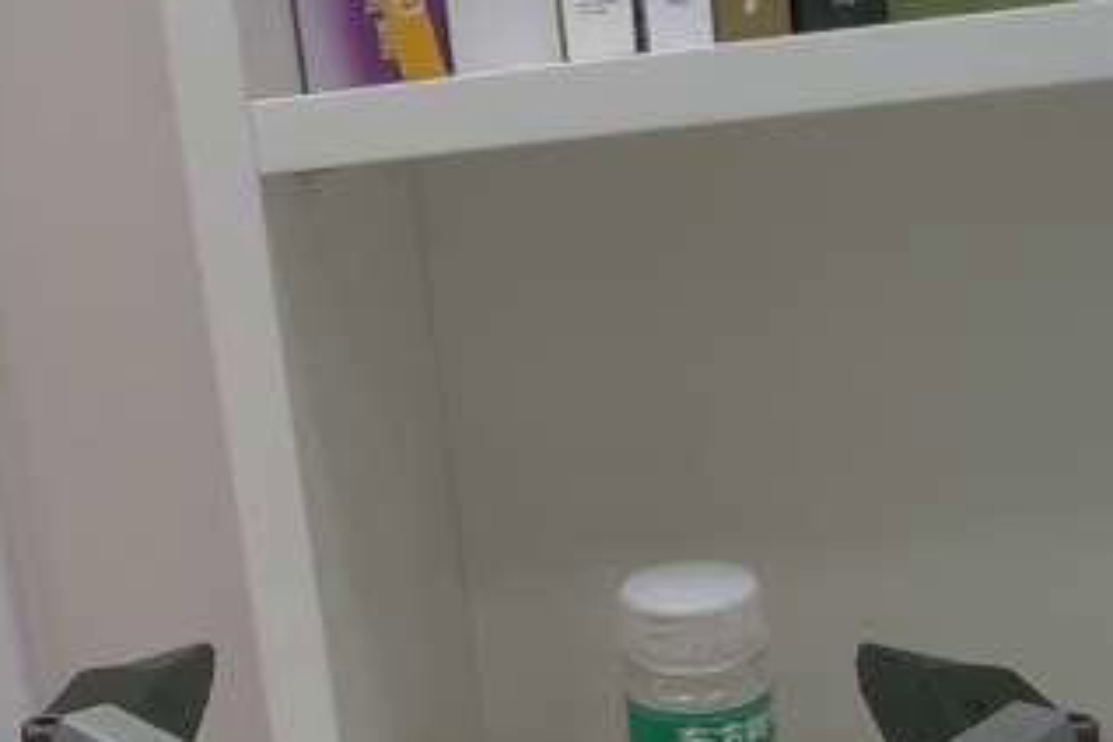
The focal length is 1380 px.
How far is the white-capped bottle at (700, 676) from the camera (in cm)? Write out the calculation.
Real span ≈ 3.9 cm
Endpoints: (626, 682), (769, 671)
Span in the image = √((769 − 626)² + (682 − 671)²) = 143 px
Distance = focal length × real span ÷ span in the image = 1380 × 3.9 ÷ 143 = 37.6 cm
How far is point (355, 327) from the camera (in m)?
0.43
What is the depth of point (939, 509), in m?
0.57
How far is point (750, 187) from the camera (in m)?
0.56
